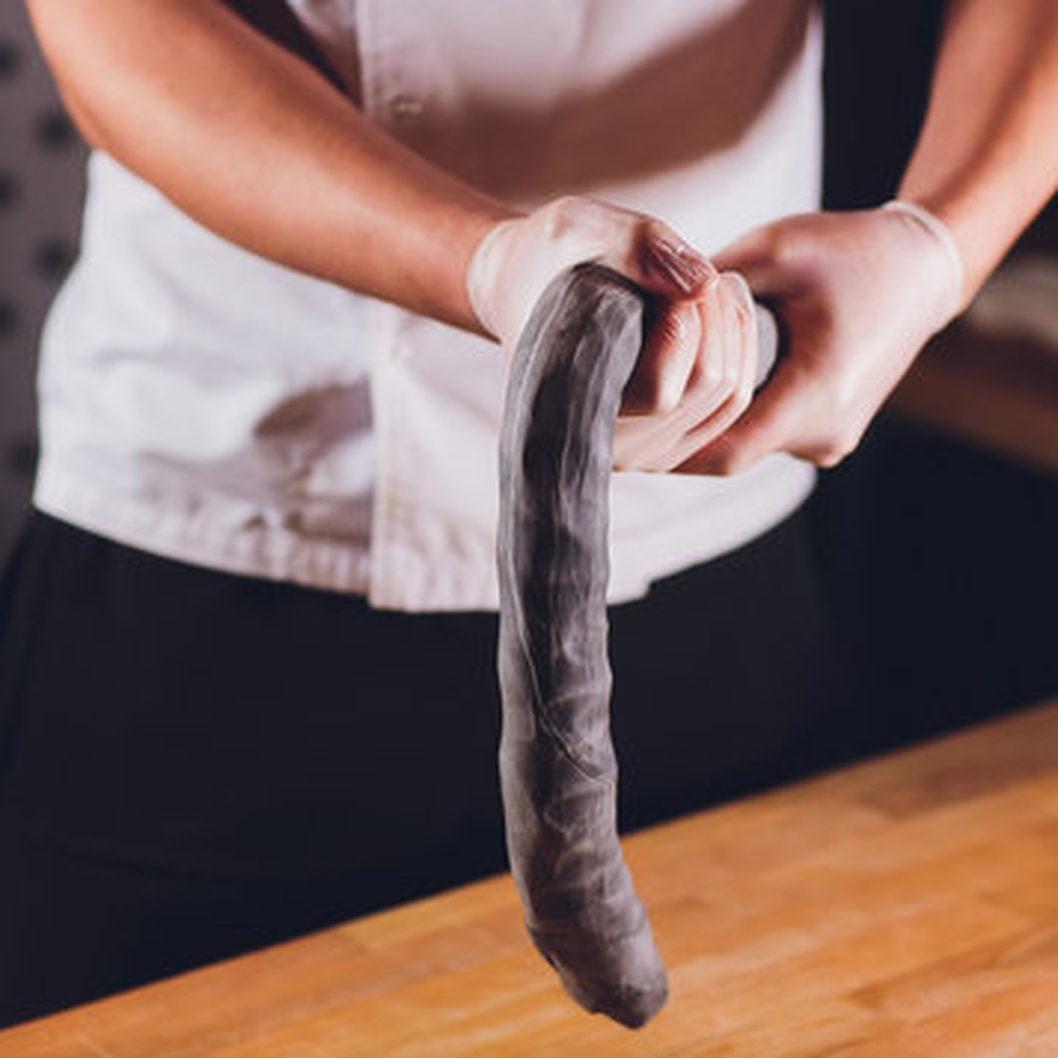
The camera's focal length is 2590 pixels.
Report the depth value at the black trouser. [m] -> 1.45 metres
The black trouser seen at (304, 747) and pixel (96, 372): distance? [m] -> 0.24 metres
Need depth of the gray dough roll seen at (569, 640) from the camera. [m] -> 1.05 metres
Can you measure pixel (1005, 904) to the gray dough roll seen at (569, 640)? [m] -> 0.40 metres
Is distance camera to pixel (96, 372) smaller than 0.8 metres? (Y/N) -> N
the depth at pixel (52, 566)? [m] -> 1.46 metres
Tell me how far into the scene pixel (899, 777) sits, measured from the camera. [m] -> 1.48 metres
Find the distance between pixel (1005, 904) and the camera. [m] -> 1.34 metres
